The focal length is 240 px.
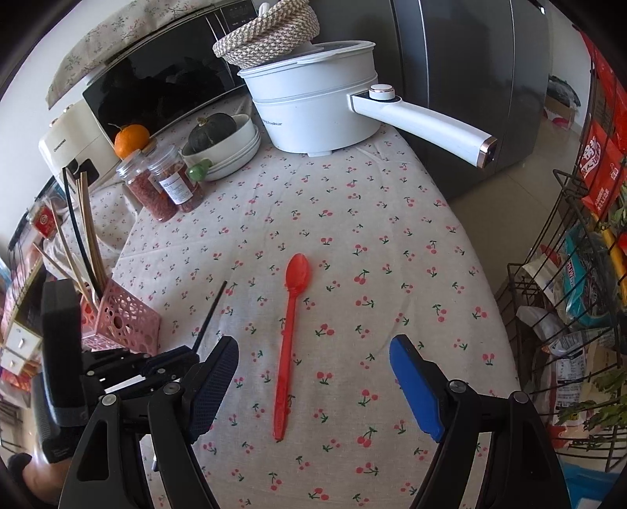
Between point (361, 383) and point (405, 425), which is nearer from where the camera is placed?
point (405, 425)

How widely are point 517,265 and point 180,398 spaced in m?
0.436

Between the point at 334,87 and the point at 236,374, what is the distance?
377 millimetres

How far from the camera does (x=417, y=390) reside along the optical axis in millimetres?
85

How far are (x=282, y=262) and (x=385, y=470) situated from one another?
0.782 feet

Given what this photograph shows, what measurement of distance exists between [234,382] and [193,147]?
0.403m

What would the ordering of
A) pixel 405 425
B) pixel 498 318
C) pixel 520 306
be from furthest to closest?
pixel 520 306
pixel 498 318
pixel 405 425

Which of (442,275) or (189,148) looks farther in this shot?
(189,148)

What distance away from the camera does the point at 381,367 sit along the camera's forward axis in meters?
0.191

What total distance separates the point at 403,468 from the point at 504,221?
0.748 m

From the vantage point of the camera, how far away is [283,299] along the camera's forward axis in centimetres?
25.1

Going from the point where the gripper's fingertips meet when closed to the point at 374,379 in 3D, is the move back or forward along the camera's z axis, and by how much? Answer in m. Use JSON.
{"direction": "forward", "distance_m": 0.058}

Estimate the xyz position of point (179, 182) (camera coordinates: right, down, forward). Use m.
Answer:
(-0.225, -0.154, 0.332)

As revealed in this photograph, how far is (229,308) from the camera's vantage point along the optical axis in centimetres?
26.0

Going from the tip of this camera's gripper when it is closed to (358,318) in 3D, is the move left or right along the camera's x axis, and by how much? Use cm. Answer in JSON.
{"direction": "right", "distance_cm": 3.9}

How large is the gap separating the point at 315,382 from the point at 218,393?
129 millimetres

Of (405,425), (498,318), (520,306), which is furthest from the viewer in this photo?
(520,306)

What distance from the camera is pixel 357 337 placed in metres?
0.211

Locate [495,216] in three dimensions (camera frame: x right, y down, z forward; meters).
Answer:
(0.564, -0.184, 0.584)

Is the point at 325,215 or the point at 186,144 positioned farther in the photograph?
the point at 186,144

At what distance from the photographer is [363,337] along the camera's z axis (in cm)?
21.0

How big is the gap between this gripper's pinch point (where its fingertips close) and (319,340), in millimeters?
93

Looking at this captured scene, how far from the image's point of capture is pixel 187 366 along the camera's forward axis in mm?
188

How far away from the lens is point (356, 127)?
0.326 metres

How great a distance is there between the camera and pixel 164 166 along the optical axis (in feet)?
0.991

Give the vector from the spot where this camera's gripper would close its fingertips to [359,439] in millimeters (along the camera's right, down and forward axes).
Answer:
(34, 97, 32)

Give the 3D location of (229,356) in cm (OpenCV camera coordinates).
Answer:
(-3.9, 3.7, 10.1)
